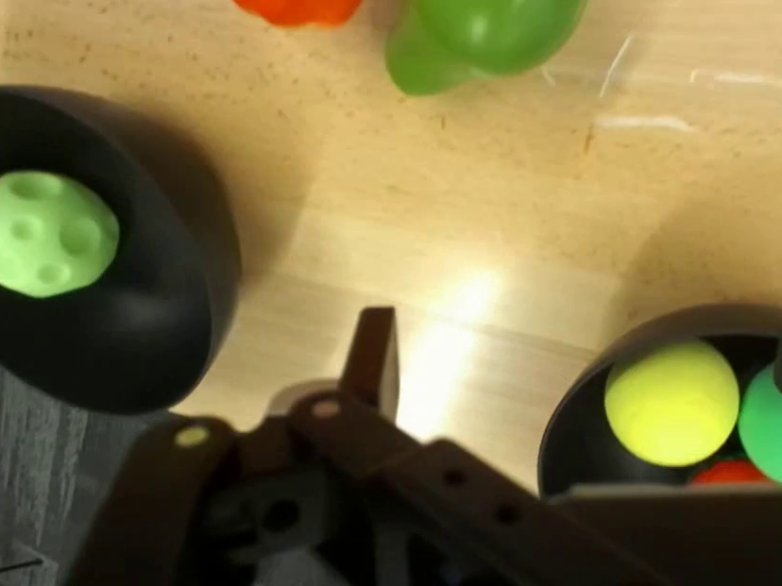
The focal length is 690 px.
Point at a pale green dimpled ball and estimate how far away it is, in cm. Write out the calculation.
Location: (42, 235)
Endpoints: (26, 295), (57, 173)
Span in the image = √((57 − 26)² + (295 − 173)²) = 126 px
Actual span ≈ 6.5 cm
Depth = focal length × actual span / span in the image = 690 × 6.5 / 126 = 35.6 cm
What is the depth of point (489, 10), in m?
0.232
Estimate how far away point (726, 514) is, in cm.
9.2
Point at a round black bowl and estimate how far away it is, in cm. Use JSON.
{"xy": [577, 445], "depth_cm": 33.9}
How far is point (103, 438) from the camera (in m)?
1.839
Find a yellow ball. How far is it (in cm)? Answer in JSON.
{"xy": [672, 404], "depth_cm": 28.8}
